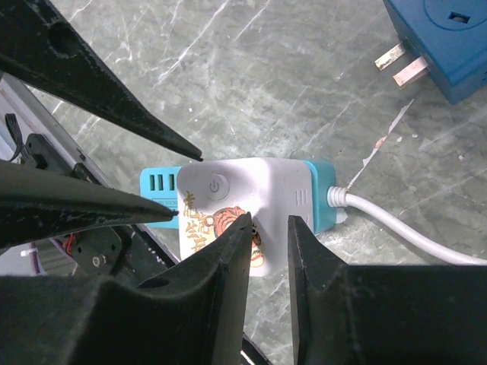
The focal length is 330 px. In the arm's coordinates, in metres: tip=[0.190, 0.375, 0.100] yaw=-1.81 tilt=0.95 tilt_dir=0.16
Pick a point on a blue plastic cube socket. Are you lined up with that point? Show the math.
Blue plastic cube socket: pixel (474, 36)
Going straight down, the gripper lands at: (272, 222)
Offset right in the image ≈ 0.080 m
Offset up in the image ≈ 0.079 m
Image right, in the arm's axes = (cos(yaw), sin(yaw)) = (cos(-1.81), sin(-1.81)) = (-0.237, -0.972)
Image up, in the arm's axes = (-sin(yaw), cos(yaw)) = (0.972, -0.237)
Move = offset right * image right + offset up * image up = 0.080 * (-0.237, -0.972) + 0.079 * (0.972, -0.237) = (0.058, -0.096) m
Goal = tip + move = (0.190, 0.375) + (0.058, -0.096) = (0.248, 0.279) m
Length of the move = sqrt(0.058^2 + (-0.096)^2) = 0.112 m
Lined up (within 0.02 m)? 0.112 >= 0.02, so no
